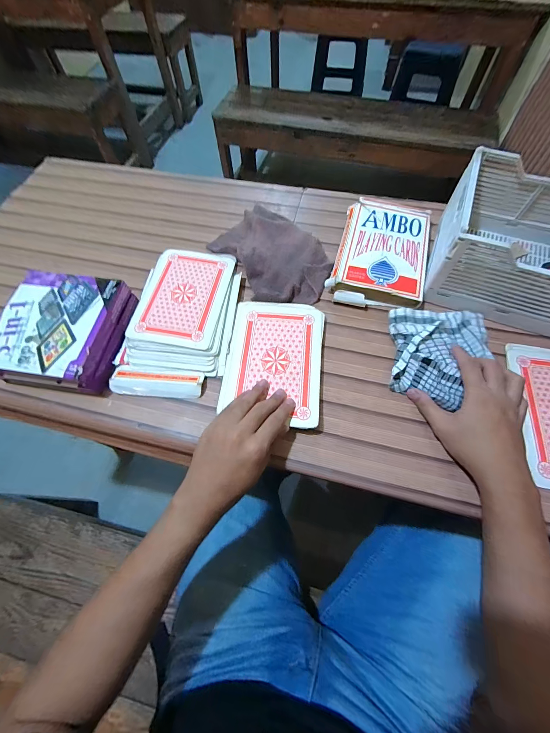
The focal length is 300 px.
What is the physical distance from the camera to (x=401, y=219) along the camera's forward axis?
1.667 feet

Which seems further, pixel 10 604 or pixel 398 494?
pixel 10 604

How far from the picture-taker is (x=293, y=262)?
497mm

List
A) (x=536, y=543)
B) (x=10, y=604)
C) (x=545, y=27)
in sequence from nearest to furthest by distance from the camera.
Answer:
(x=536, y=543), (x=10, y=604), (x=545, y=27)

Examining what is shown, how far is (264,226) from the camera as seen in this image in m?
0.537

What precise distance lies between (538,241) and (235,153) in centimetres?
160.9

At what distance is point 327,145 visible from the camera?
123.8 centimetres

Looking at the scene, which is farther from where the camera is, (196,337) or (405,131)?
(405,131)

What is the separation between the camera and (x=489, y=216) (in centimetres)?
50.9

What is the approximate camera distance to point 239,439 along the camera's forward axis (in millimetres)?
315

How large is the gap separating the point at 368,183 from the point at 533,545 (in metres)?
1.418

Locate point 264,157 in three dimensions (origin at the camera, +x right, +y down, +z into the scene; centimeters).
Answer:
(-6.4, -126.6, 179.4)

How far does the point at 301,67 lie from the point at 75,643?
9.085ft

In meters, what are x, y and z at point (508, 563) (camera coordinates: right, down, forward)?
(0.227, 0.191, 0.287)

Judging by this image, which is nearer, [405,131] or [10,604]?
[10,604]

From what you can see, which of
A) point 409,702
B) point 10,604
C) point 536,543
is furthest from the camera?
point 10,604

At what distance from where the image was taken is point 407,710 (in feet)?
1.164

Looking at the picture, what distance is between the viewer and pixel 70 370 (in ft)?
1.214

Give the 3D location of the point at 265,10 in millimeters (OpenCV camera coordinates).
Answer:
(-40, -1448, 1205)

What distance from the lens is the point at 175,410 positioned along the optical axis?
404mm

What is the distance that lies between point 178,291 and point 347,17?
1508 millimetres

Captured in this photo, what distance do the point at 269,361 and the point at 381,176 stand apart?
1.265 meters

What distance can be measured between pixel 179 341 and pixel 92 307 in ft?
0.405
